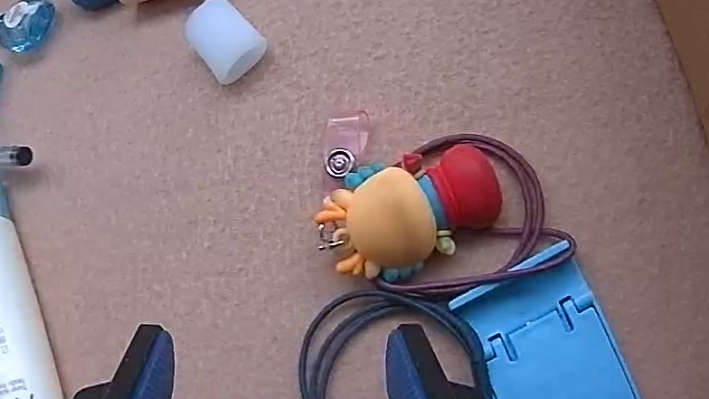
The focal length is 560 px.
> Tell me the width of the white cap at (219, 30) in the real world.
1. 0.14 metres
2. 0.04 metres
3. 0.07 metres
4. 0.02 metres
4
